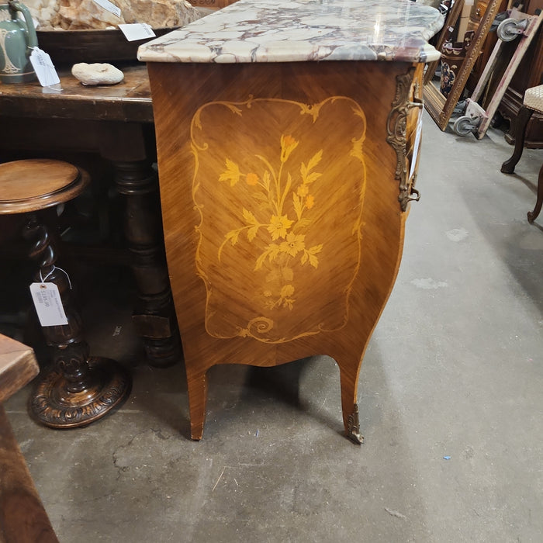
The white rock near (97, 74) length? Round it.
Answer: 0.1 meters
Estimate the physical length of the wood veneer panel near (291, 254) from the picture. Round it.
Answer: 0.7 meters
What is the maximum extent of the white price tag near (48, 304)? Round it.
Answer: 0.1 meters
